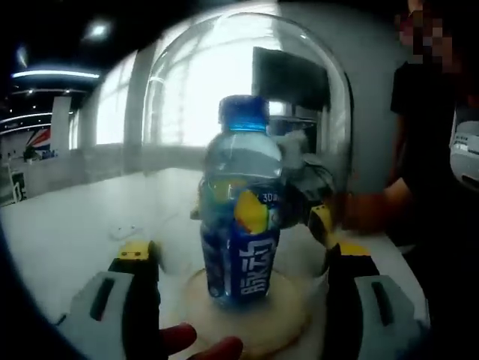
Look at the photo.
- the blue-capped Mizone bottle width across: 5.6 cm
